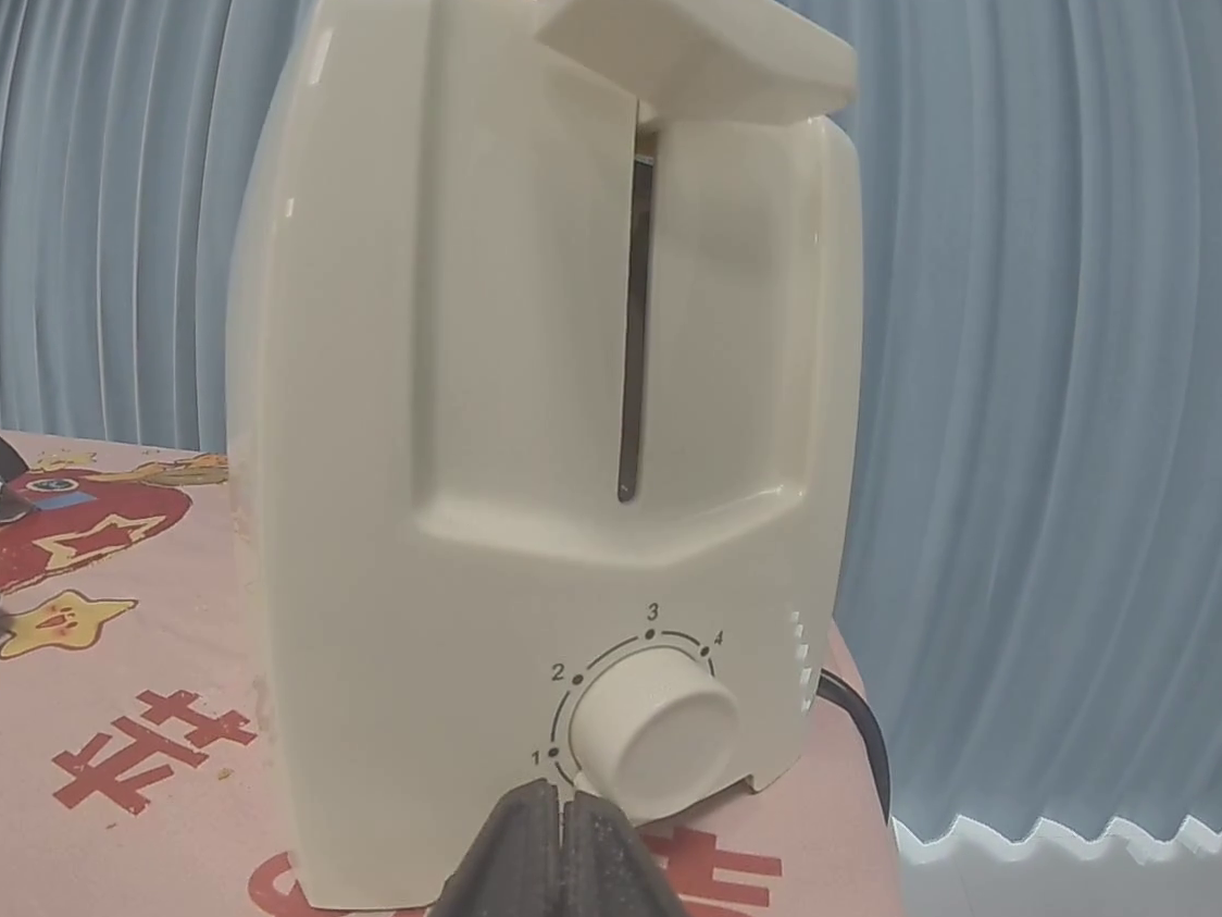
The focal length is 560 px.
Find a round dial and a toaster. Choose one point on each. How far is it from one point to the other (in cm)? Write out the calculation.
Round dial: at (649, 730), depth: about 9.0 cm
Toaster: at (548, 289), depth: about 8.2 cm
Difference in the image plane: about 7.2 cm
Depth difference = 9.0 - 8.2 = 0.8 cm
Distance = sqrt(difference in the image plane^2 + depth difference^2) = sqrt(7.2^2 + 0.8^2) = 7.2 cm
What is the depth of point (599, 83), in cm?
7.6
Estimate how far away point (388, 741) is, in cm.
8.5
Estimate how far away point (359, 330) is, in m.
0.07
